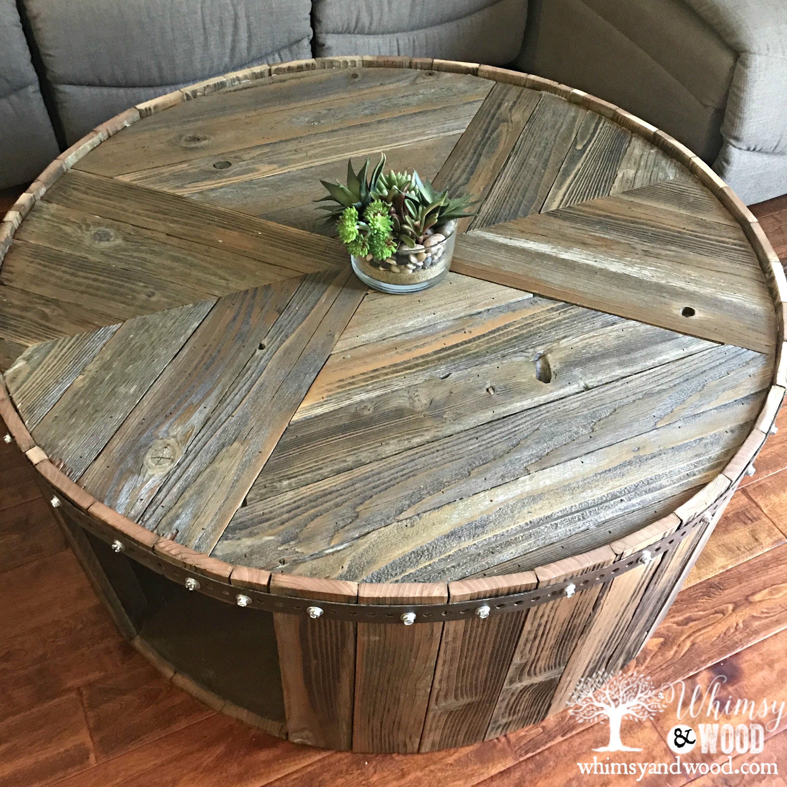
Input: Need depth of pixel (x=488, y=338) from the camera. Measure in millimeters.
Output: 1782
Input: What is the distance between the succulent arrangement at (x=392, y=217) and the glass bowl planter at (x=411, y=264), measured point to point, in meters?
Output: 0.086
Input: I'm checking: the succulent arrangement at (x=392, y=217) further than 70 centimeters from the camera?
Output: yes
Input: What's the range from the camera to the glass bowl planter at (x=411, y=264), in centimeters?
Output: 179.0
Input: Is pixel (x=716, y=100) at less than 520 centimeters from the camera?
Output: yes
